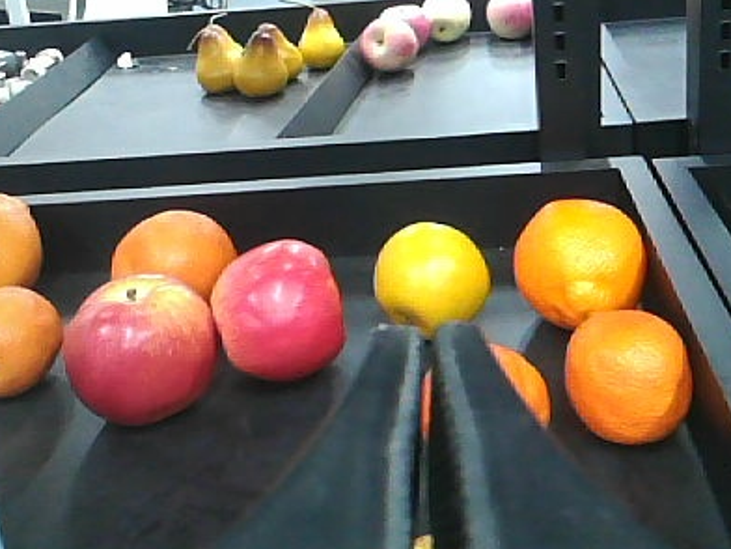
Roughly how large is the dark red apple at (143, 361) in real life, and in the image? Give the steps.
Real span ≈ 9.2 cm
Edges: (123, 279), (158, 419)
Apparent span = √((158 − 123)² + (419 − 279)²) = 144 px
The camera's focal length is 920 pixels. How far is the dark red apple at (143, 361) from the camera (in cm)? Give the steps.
Distance = focal length × real span / apparent span = 920 × 9.2 / 144 = 58.8 cm
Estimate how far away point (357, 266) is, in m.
0.802
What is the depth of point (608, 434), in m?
0.529
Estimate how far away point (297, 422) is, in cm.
59.4
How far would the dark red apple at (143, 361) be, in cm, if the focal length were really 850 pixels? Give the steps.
Distance = focal length × real span / apparent span = 850 × 9.2 / 144 = 54.3 cm
